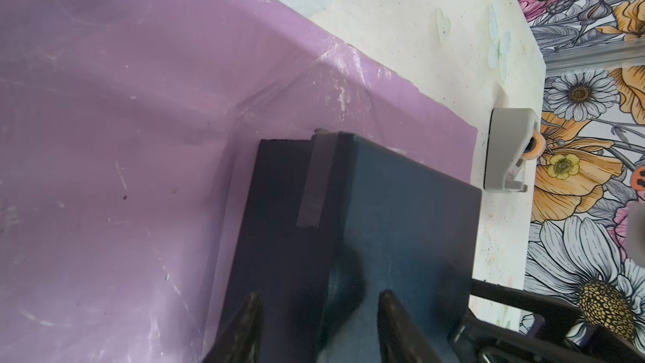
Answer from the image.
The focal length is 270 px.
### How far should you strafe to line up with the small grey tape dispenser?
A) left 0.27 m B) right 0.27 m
B

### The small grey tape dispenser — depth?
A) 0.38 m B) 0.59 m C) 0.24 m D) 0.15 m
A

